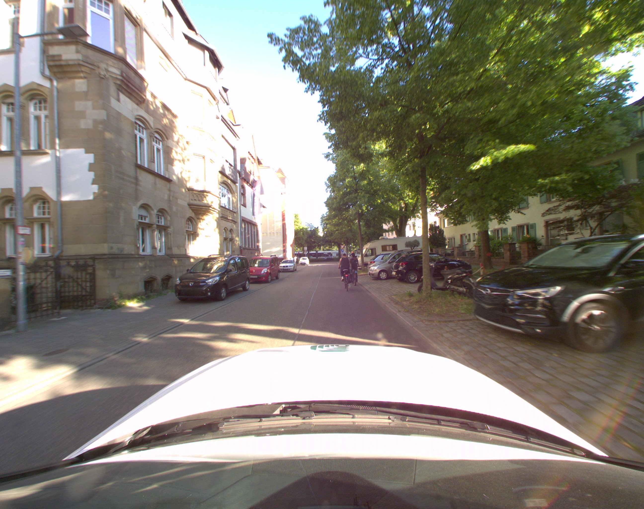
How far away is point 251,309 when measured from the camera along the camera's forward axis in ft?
24.7

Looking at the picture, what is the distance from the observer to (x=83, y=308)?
813 centimetres

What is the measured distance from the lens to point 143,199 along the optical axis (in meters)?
9.99

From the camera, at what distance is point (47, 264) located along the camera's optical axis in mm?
8176

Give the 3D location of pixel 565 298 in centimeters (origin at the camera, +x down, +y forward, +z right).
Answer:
(61, 331, 328)

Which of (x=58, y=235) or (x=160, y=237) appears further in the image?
(x=160, y=237)

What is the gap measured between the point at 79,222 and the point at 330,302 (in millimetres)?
9034

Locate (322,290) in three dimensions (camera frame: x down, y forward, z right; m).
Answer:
(1.72, 11.36, -0.21)

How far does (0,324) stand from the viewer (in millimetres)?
5653

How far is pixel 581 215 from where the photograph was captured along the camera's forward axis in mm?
13269

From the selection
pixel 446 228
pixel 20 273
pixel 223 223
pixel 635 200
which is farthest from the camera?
pixel 446 228

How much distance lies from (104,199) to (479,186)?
11843mm

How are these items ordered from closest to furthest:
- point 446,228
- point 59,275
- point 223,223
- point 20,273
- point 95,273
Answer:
1. point 20,273
2. point 59,275
3. point 95,273
4. point 223,223
5. point 446,228

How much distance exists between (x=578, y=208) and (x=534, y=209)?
22.8ft

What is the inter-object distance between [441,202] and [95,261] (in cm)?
1121

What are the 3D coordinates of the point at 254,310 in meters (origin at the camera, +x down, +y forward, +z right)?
(1.74, 7.43, -2.22)

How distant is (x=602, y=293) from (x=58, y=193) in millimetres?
14234

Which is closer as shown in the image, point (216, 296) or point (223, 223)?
point (216, 296)

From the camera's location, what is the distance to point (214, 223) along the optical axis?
1614cm

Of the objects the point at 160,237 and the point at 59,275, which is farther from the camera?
the point at 160,237

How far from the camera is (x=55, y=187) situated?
327 inches

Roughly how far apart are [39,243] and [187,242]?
541 centimetres

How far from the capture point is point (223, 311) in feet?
24.7
